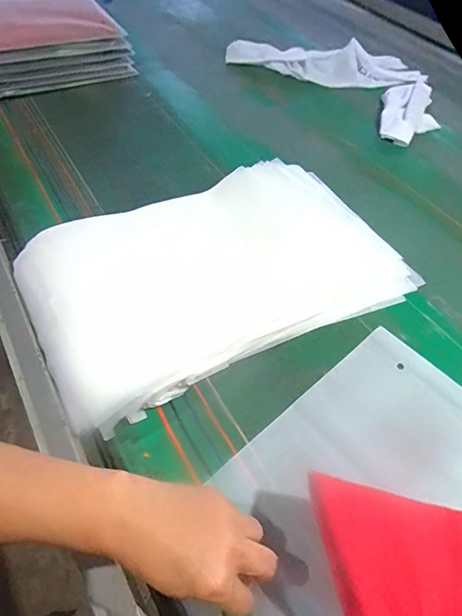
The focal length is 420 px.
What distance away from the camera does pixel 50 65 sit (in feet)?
2.86

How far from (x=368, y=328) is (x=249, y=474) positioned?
0.24 metres

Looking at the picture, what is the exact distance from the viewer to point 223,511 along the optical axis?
325 mm

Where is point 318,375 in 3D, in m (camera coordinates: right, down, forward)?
(0.103, 0.079, 0.489)

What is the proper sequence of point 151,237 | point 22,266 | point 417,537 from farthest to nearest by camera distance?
1. point 151,237
2. point 22,266
3. point 417,537

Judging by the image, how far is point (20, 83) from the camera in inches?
33.68

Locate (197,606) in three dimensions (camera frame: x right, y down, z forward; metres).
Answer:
(-0.027, 0.241, 0.336)

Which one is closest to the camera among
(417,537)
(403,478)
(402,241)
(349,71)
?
(417,537)

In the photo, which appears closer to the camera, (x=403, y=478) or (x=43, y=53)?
(x=403, y=478)

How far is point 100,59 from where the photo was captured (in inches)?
36.51

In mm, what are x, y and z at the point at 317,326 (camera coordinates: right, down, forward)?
(110, 24, 530)

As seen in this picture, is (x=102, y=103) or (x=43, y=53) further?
(x=102, y=103)

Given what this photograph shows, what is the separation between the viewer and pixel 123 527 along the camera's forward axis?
0.29 metres

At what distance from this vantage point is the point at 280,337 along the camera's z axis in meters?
0.51

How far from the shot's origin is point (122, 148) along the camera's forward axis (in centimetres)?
111.3

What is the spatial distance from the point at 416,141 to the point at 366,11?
4.257 feet

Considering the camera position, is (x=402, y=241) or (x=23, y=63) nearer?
(x=402, y=241)

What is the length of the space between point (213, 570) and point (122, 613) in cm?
11.8

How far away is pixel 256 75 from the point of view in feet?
3.43

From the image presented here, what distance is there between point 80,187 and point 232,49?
1.835 feet

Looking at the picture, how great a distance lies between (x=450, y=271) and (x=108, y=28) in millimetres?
873

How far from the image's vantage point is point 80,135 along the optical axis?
107.1cm

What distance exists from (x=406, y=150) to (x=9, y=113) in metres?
0.84
